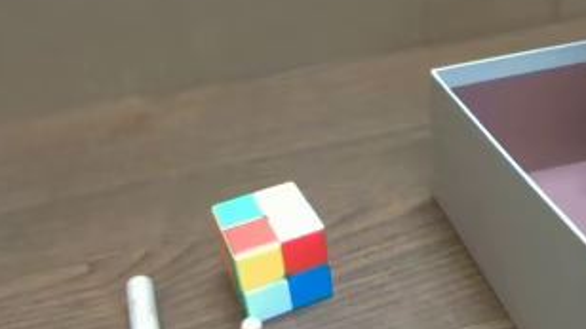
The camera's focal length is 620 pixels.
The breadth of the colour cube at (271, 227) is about 51 mm.
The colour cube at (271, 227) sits 324 mm from the camera.
